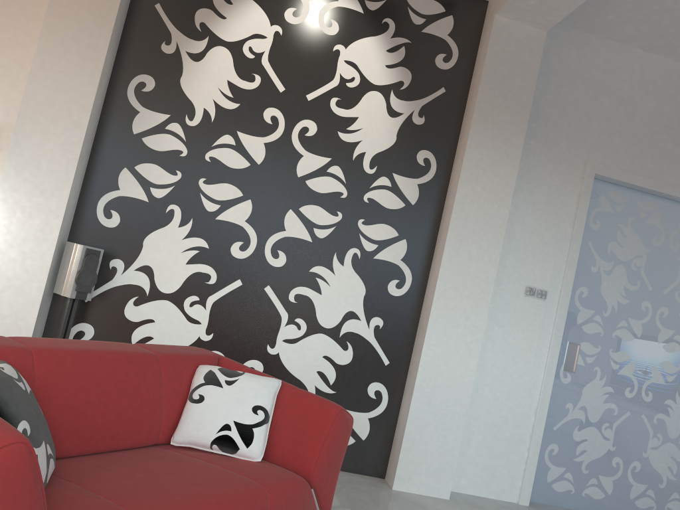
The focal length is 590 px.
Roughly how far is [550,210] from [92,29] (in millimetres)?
3330

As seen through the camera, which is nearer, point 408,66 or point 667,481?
point 408,66

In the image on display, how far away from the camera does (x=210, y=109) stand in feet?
13.0

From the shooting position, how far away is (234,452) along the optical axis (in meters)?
2.49

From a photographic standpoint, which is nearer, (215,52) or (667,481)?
(215,52)

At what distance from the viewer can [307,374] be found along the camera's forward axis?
13.1ft

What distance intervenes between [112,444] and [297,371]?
179cm

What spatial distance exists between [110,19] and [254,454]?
281 cm

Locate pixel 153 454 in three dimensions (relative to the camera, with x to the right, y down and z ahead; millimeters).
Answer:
(-751, 802, 2366)

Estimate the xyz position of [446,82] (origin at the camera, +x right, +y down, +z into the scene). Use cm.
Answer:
(77, -124, 423)

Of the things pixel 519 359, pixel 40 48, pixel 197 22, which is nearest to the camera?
pixel 40 48

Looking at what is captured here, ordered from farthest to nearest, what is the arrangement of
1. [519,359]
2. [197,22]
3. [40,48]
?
[519,359] > [197,22] > [40,48]

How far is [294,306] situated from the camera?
4000 mm

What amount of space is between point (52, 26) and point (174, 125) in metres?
0.91

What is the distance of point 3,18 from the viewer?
375 cm

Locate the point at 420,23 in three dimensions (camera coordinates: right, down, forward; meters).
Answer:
(0.58, -1.66, 4.22)

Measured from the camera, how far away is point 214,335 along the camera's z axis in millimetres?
3904

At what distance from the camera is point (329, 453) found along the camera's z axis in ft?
8.34

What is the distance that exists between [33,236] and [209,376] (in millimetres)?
1673

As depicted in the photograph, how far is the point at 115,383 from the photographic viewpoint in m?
2.35

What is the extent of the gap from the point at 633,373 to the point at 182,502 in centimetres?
378

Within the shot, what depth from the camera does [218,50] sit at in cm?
397

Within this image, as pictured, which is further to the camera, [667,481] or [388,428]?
[667,481]
